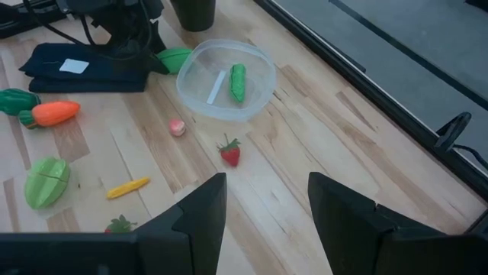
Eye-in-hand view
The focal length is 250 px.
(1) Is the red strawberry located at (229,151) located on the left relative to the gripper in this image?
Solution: Yes.
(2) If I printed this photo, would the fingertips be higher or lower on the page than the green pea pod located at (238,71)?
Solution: Lower.
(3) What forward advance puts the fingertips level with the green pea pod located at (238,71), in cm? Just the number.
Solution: 39.7
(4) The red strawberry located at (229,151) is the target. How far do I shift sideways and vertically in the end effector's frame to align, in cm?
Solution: 3.5 to the left, 10.4 down
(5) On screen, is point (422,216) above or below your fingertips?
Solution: Below.
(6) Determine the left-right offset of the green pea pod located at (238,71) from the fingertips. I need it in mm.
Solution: 23 to the left
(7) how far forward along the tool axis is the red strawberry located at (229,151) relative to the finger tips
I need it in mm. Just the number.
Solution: 272
